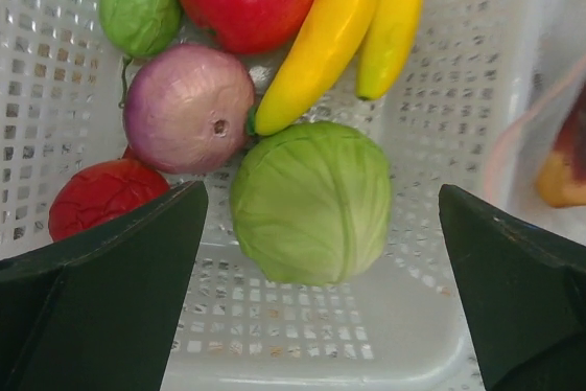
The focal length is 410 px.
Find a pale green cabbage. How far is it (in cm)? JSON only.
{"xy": [310, 200], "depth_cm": 21.2}
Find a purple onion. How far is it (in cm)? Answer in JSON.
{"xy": [187, 109], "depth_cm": 21.3}
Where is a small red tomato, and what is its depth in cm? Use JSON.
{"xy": [99, 197], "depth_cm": 20.9}
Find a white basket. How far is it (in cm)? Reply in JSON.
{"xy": [468, 46], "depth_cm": 24.4}
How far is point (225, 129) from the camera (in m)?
0.229
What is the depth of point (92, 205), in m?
0.207
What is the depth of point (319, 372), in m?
0.203
